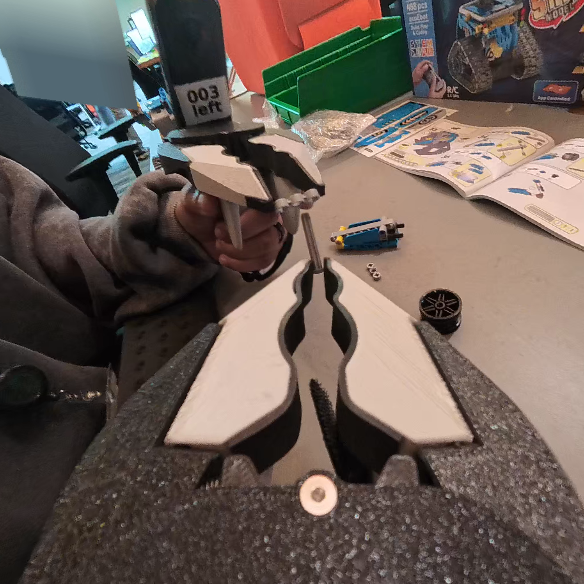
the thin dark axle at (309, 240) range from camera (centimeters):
16
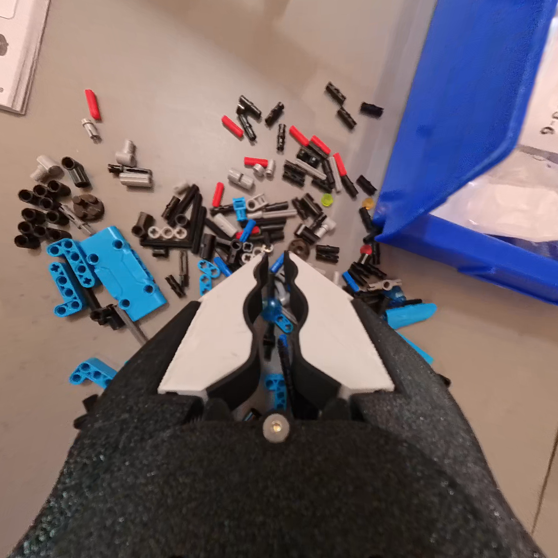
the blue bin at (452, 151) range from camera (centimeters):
9
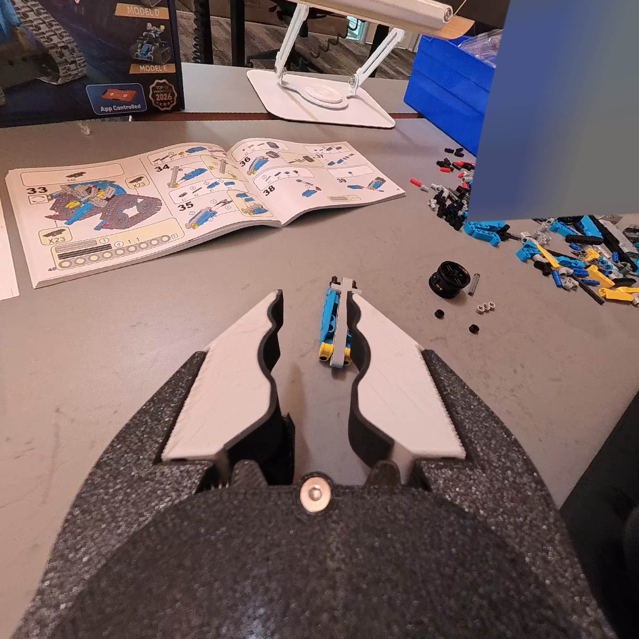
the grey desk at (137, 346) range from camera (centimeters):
17
